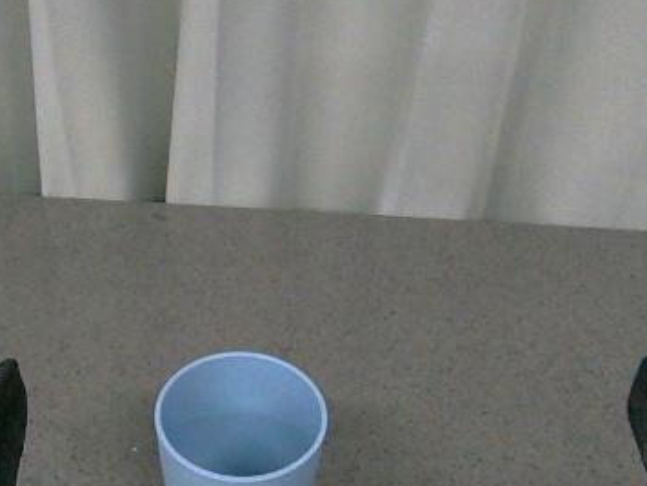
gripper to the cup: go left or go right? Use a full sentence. Measured against the claw, the cup lies left.
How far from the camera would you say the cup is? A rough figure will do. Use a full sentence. The camera is separated from the cup by 388 mm.
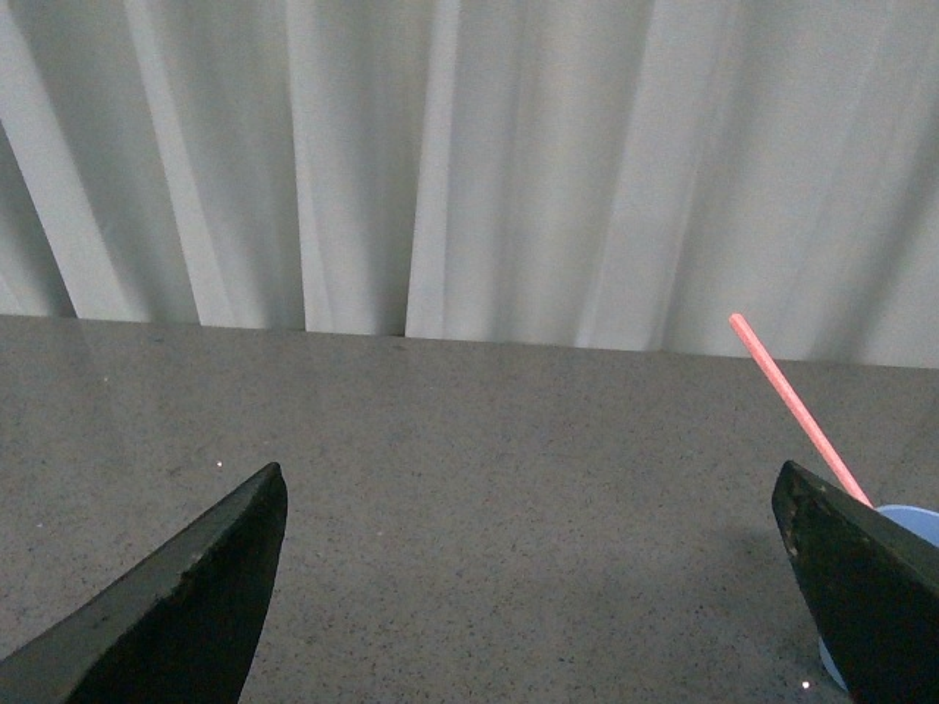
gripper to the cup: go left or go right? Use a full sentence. Measured against the claw, the cup lies right.
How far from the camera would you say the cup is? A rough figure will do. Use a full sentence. The camera is separated from the cup by 347 mm.
